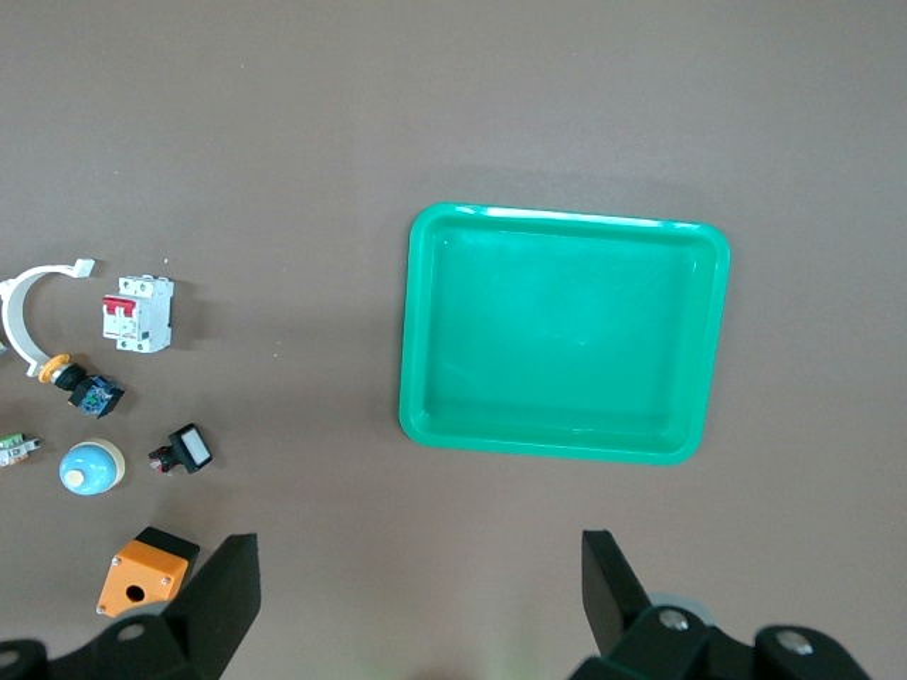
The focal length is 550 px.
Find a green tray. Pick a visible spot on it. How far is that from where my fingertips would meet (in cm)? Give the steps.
Where the fingertips would meet: at (420, 541), depth ≈ 16.4 cm
Green tray: at (561, 329), depth ≈ 60.9 cm
Ahead = object depth − fingertip depth = 60.9 − 16.4 = 44.5 cm
Right of the fingertips ≈ 12.7 cm
Down from the fingertips ≈ -7.4 cm
Straight-line distance = √(ahead² + right² + down²) = √(44.5² + 12.7² + (-7.4)²) = 46.9 cm
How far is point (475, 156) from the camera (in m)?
0.578
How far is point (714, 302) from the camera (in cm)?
57.5
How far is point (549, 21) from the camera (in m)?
0.552
